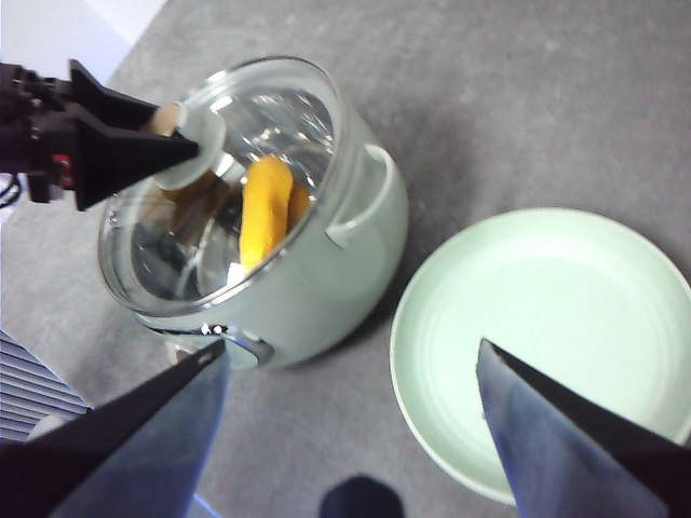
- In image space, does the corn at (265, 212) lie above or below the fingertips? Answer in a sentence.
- The corn at (265, 212) appears above the fingertips in the camera image.
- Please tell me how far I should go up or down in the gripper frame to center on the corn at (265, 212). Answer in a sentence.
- Go 41 mm down.
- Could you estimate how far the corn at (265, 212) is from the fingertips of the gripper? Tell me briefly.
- 295 mm, roughly.
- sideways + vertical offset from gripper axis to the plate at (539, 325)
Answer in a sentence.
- It's 134 mm right and 101 mm down.
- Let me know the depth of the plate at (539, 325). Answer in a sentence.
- Its depth is about 352 mm.
